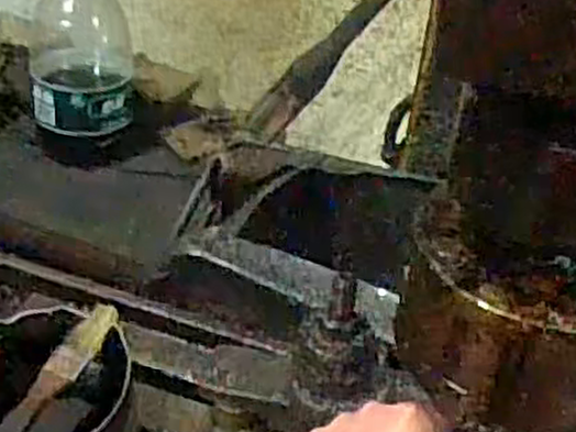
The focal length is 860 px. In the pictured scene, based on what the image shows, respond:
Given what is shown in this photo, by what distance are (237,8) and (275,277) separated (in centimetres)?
123.2

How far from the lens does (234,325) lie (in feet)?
2.151

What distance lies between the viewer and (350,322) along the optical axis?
19.83 inches

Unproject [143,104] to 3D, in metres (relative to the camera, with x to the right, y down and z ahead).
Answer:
(-0.278, -0.213, 1.656)

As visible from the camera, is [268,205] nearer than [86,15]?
Yes

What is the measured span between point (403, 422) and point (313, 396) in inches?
2.71

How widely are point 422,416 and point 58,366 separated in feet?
0.717

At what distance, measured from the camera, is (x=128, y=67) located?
1521 millimetres

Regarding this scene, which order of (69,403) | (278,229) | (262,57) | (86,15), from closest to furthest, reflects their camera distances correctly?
(69,403) < (278,229) < (86,15) < (262,57)

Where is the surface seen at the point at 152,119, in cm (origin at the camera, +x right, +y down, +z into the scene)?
(-26.4, -18.8, 167.7)

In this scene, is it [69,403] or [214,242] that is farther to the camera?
[214,242]

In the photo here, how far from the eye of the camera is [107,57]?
4.986 feet

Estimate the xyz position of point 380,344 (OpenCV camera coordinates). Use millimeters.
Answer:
(55, 76, 506)

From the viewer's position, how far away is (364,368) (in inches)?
19.85

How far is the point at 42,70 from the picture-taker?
4.953 ft

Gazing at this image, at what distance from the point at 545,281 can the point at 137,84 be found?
1333 millimetres

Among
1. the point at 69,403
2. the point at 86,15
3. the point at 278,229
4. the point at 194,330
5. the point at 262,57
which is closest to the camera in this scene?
the point at 69,403

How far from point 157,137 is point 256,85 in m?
0.288

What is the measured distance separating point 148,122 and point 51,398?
121.5 cm

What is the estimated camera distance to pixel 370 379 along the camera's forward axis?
0.504 m

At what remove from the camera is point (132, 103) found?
1607mm

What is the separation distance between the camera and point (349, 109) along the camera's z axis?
182.9cm
